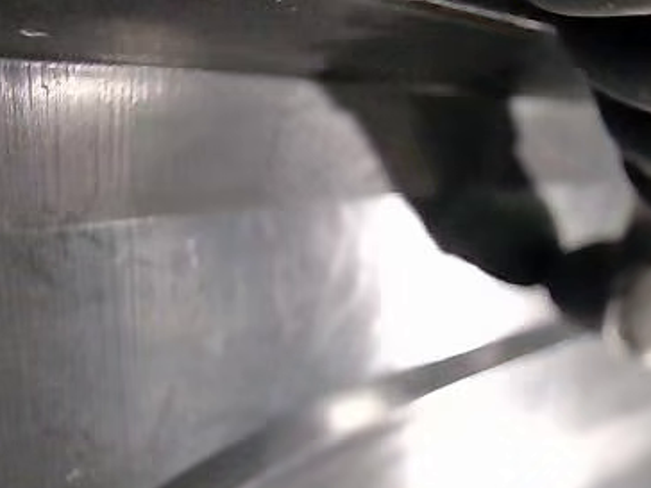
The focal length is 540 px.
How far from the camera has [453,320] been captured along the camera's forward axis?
0.102m

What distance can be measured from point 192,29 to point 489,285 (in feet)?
0.223

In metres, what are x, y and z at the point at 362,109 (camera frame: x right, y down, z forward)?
(0.007, -0.022, 0.094)

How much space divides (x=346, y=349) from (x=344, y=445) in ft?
0.058

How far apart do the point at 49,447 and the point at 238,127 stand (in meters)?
0.052

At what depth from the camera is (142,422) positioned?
82mm

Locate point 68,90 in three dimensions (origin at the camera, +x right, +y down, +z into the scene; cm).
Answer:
(-3.1, -1.8, 7.4)

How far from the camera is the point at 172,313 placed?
0.083 m

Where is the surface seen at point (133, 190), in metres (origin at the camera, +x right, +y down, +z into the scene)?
(-0.026, -0.007, 0.079)

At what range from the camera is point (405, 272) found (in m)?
0.099

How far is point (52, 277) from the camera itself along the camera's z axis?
76mm

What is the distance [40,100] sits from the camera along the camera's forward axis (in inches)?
2.89

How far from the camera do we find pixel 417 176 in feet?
0.325

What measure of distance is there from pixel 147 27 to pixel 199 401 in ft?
0.169

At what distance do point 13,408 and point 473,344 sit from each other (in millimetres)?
76

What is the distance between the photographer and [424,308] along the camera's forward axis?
0.100 meters

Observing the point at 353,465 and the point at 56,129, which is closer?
the point at 56,129

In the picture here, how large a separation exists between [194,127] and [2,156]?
0.076ft

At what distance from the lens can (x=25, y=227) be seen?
7.4cm

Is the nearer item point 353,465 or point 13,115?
point 13,115
